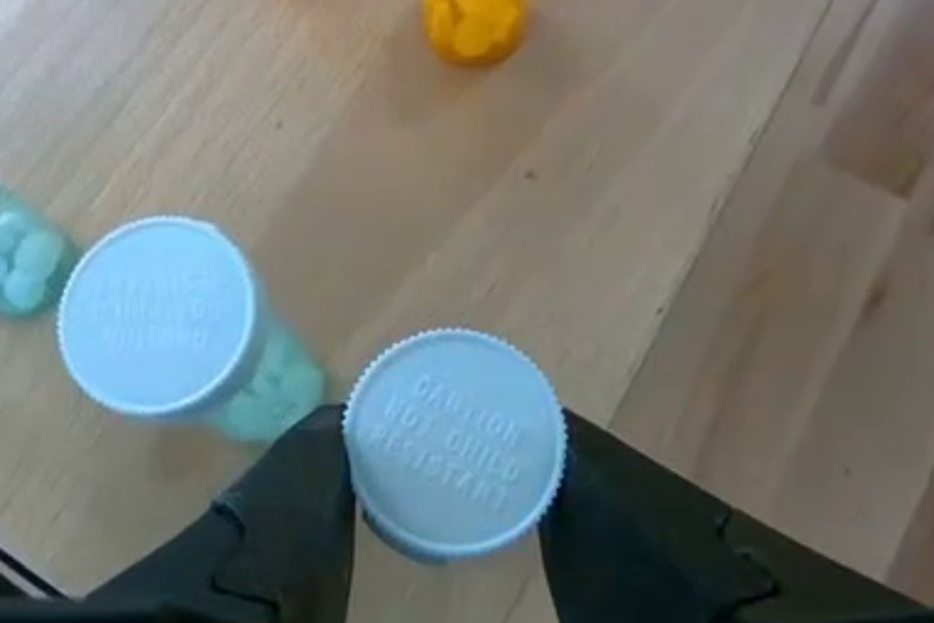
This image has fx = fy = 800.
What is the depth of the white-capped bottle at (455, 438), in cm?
9.5
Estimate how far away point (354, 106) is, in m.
0.173
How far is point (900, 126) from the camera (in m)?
0.309
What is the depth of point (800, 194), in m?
0.307
